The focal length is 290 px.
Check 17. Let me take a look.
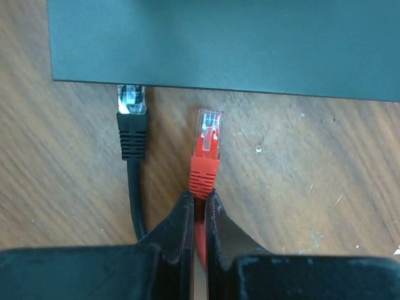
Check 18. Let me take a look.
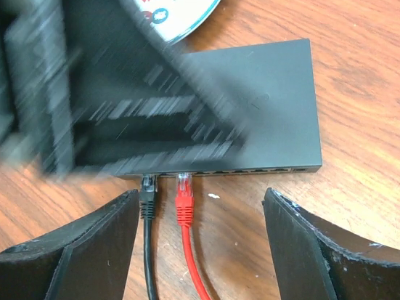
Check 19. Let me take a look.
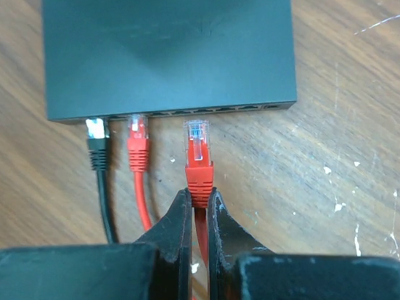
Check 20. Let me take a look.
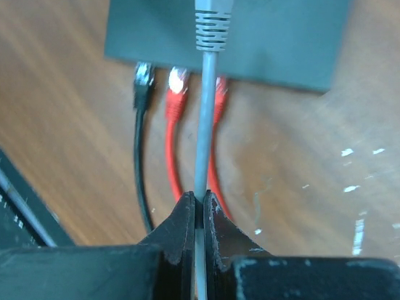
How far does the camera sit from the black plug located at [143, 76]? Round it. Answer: Looks like 0.22 meters.
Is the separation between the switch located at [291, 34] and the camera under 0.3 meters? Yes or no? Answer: Yes.
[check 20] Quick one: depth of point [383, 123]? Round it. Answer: Point [383, 123] sits about 0.19 meters away.
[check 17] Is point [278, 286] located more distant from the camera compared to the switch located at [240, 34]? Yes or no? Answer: No.
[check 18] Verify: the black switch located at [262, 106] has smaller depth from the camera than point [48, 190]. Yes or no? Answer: Yes.
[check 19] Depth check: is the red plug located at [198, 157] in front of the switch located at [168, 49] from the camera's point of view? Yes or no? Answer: Yes.
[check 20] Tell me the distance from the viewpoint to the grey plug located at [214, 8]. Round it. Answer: Somewhere near 0.10 meters.
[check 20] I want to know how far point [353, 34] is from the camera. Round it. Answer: Estimated at 0.19 meters.
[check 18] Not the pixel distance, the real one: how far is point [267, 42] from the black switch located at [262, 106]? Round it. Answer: 0.08 meters or so.
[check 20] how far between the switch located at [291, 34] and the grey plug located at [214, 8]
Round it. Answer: The distance is about 0.09 meters.
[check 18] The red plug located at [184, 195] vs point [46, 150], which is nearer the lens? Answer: It looks like point [46, 150] is nearer.
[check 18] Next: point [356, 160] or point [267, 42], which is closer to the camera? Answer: Point [356, 160] is in front.
